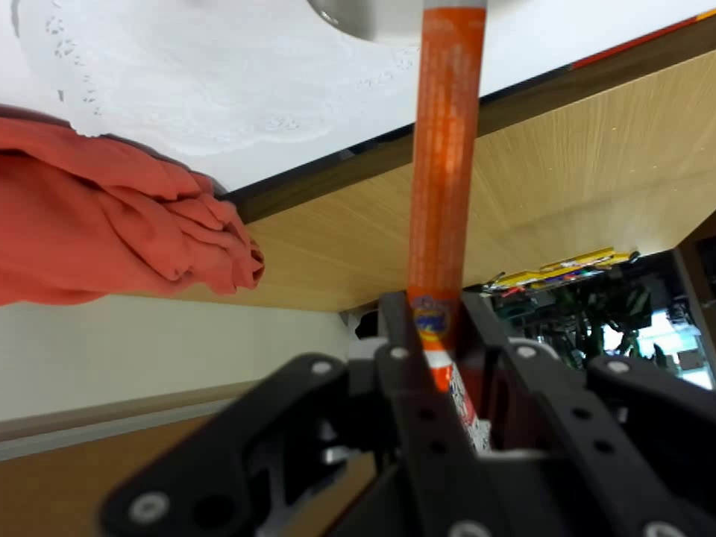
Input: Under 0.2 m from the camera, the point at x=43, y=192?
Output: no
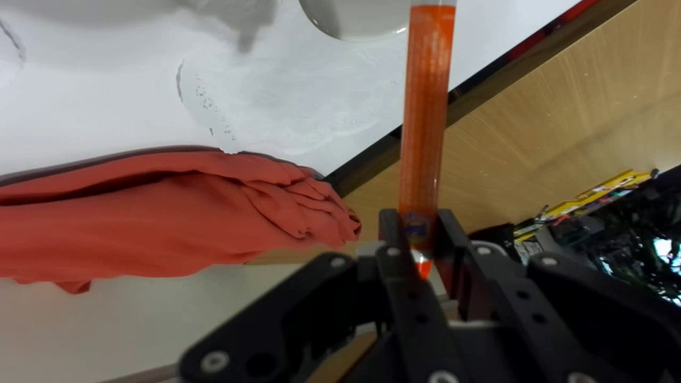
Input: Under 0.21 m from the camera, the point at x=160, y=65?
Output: no
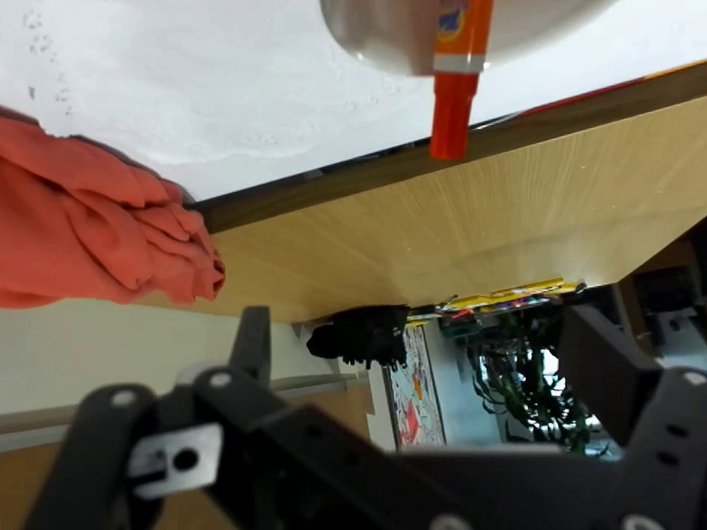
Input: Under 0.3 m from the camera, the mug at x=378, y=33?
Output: yes
